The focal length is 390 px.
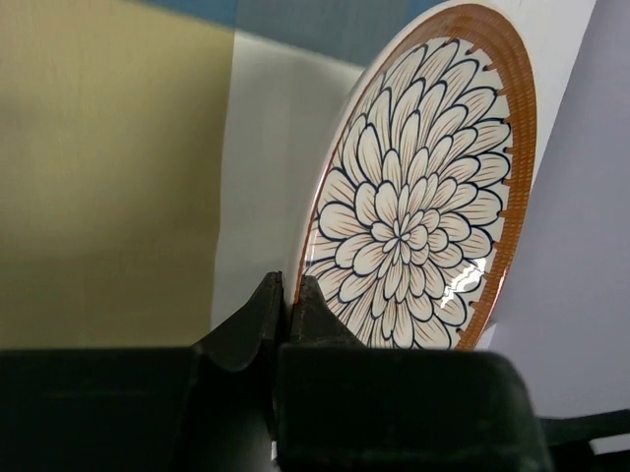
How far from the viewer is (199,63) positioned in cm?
18.9

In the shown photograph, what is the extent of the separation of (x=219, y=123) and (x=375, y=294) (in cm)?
12.3

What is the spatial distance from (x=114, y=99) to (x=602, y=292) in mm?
780

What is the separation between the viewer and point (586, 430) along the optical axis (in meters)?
0.402

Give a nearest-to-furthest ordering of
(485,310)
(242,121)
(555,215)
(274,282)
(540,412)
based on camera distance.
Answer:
(274,282) < (242,121) < (485,310) < (555,215) < (540,412)

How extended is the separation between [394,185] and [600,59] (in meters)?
0.661

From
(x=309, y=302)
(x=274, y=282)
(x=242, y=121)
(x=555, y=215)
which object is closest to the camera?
(x=309, y=302)

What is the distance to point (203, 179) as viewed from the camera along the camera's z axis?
212 mm

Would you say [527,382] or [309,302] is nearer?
[309,302]

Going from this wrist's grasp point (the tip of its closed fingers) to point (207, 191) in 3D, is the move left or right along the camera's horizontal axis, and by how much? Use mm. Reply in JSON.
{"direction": "left", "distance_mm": 51}

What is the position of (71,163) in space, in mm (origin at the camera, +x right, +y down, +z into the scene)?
(-101, -33, 164)

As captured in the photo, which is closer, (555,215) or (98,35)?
(98,35)

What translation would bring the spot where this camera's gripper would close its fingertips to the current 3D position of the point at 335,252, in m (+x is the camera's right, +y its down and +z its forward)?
(0.017, -0.011, 0.018)

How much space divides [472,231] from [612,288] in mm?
588

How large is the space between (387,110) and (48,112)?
137 millimetres

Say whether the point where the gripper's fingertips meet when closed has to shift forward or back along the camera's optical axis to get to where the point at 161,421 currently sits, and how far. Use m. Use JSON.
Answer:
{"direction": "back", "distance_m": 0.118}

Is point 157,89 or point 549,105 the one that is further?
point 549,105

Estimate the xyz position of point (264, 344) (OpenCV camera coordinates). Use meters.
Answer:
(-0.009, 0.022, 0.080)

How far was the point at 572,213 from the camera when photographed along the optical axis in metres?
0.665

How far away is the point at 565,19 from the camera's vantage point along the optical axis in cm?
53.4

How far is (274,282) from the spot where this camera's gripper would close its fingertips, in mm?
20

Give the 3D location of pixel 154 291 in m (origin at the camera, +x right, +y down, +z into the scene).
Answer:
(-0.085, 0.029, 0.213)

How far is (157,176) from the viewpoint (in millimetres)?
193

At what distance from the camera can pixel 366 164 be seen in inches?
6.50

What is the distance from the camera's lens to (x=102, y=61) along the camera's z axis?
0.160 m

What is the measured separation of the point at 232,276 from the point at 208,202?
0.056 meters

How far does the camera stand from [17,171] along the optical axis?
0.152 m
